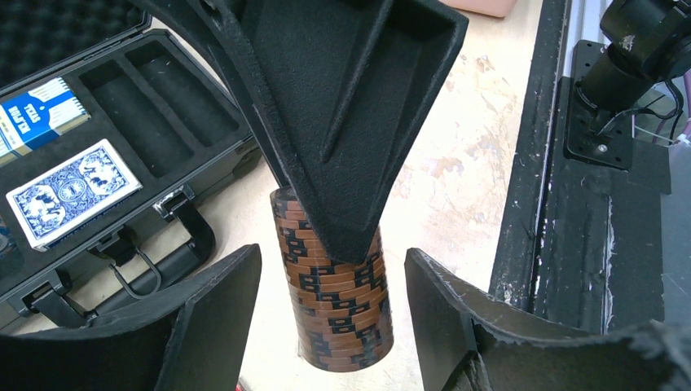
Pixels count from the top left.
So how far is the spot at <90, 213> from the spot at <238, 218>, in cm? 12.4 cm
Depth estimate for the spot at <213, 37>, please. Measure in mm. Somewhere near 126 mm.
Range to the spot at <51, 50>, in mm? Estimated at 381 mm.
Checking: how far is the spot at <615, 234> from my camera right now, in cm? 35.1 cm or so.
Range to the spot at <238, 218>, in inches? Approximately 14.1 in.
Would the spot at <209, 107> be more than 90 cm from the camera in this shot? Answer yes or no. No.
